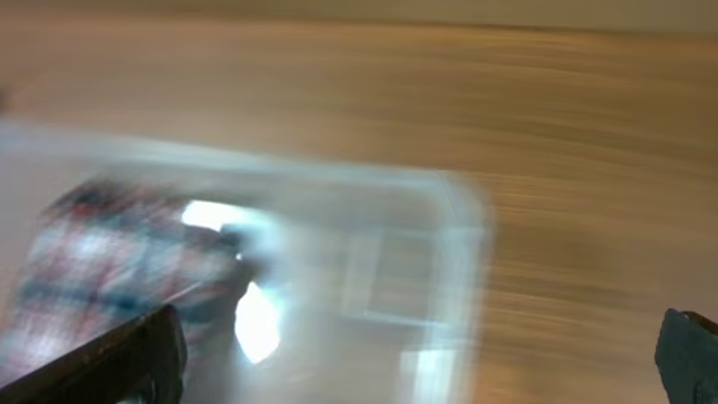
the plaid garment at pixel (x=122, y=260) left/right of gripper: left
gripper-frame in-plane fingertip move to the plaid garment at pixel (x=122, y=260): left: 0.27 metres, then down: 0.19 metres
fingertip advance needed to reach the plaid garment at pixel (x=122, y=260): 0.27 metres
